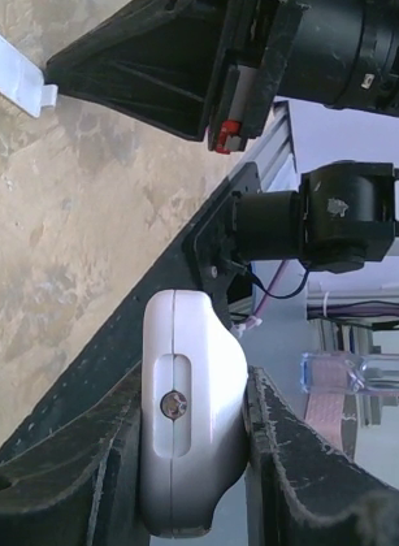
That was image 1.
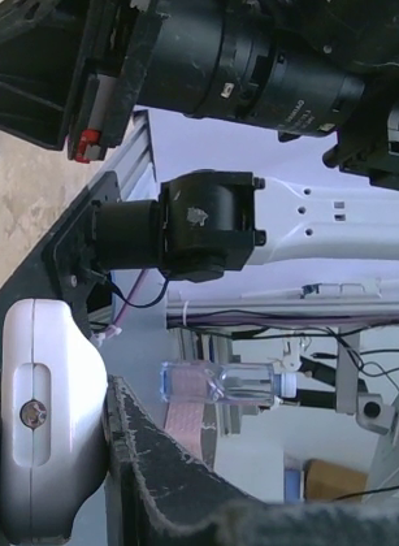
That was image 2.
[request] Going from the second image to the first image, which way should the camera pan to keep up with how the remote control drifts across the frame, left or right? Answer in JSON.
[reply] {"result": "right"}
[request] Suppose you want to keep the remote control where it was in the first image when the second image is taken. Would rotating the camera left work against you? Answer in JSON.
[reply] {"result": "no"}
